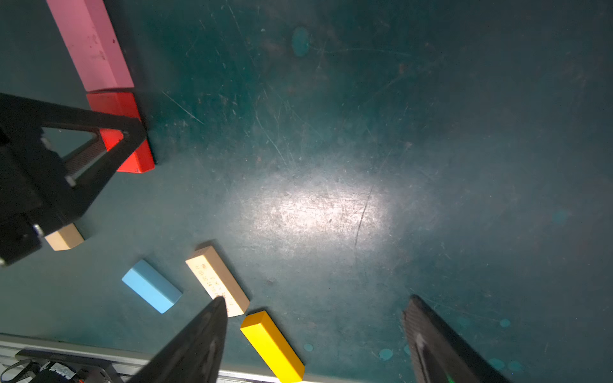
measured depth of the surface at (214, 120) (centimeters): 17.0
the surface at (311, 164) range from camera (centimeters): 16.9
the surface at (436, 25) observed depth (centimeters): 12.6
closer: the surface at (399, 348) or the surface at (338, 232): surface at (338, 232)
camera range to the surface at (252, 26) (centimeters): 14.1
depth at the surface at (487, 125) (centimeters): 14.0
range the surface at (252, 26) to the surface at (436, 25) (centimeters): 11.4
